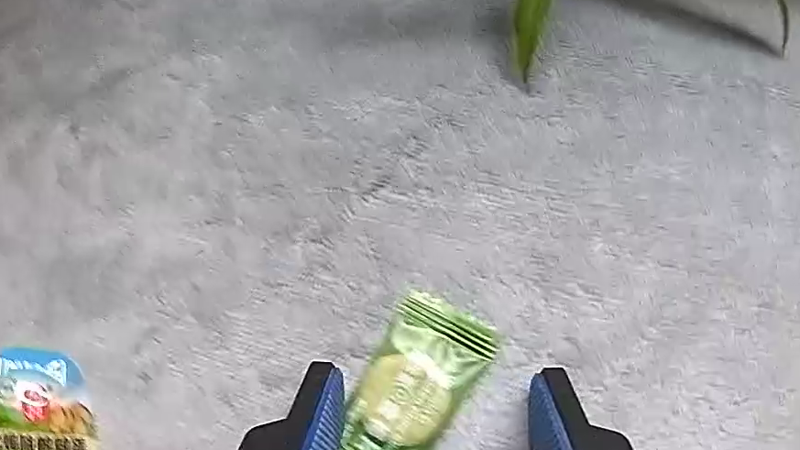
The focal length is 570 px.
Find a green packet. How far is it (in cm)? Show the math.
Pixel: (434, 355)
Edges: (363, 375), (449, 424)
Apparent span = sqrt((449 - 363)^2 + (424 - 375)^2) = 99 px
Actual span ≈ 2.3 cm
Depth = focal length * actual span / apparent span = 570 * 2.3 / 99 = 13.2 cm
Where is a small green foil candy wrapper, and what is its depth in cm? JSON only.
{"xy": [27, 417], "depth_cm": 11.7}
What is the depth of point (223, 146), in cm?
15.7
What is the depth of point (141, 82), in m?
0.170
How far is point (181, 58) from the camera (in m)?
0.171
